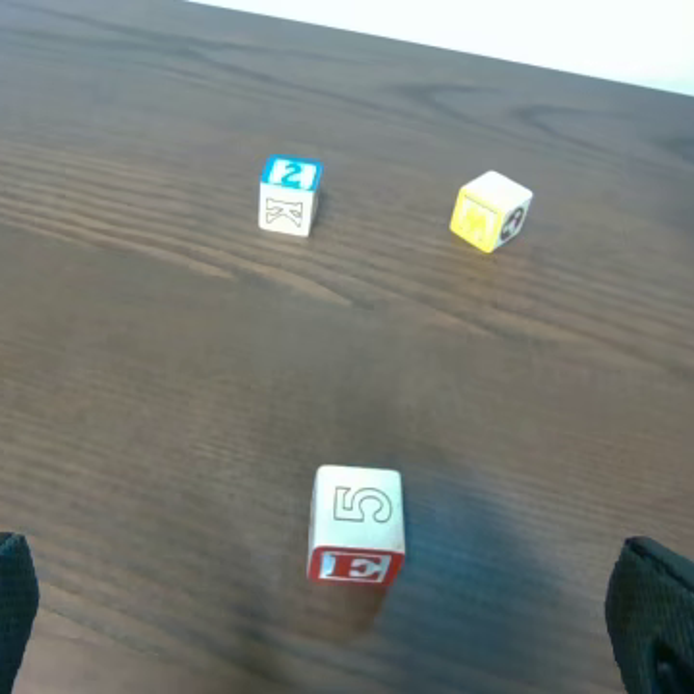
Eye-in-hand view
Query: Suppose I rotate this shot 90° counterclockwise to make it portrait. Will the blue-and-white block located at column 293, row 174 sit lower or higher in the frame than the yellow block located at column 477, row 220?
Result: lower
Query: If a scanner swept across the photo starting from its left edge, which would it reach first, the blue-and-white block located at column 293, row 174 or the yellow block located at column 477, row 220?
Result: the blue-and-white block
